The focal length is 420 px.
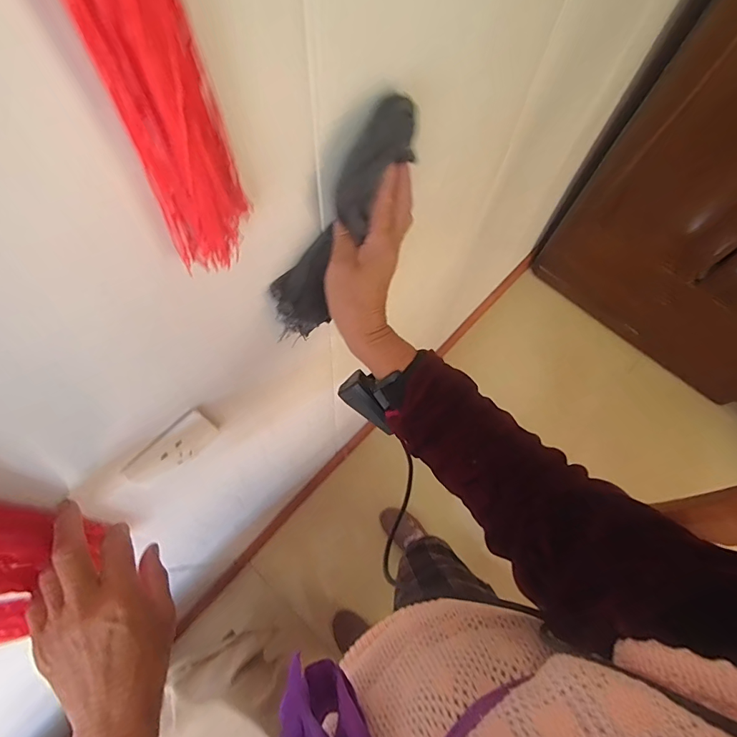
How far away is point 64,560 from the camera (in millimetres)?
295

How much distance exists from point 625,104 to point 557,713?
123.2 cm

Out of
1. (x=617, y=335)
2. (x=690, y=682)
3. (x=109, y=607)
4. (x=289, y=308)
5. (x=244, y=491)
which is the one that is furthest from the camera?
(x=617, y=335)

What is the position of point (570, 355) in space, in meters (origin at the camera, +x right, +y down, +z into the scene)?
(0.794, -0.049, 1.645)

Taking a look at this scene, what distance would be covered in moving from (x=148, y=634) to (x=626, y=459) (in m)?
1.678

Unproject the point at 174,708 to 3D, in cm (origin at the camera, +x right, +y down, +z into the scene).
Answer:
(-31.6, 55.5, 68.3)

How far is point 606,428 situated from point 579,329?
1.277 ft

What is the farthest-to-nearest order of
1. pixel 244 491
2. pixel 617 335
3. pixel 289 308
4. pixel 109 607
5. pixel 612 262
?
pixel 617 335 → pixel 612 262 → pixel 244 491 → pixel 289 308 → pixel 109 607

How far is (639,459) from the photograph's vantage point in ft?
5.049

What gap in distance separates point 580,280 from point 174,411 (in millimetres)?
1496

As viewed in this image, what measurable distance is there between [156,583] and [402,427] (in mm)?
236

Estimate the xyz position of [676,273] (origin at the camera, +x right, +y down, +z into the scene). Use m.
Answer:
(0.919, -0.283, 1.249)

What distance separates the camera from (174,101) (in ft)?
0.551

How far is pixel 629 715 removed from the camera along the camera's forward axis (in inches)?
6.71

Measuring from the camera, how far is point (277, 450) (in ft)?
2.372

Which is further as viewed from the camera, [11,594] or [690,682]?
[11,594]

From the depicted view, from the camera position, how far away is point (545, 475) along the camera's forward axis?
317 millimetres

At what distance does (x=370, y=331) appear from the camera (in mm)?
368

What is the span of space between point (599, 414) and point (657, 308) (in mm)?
446

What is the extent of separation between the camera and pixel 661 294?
1.325 meters

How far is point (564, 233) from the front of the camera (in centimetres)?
140.2

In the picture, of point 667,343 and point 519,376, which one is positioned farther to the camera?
point 519,376
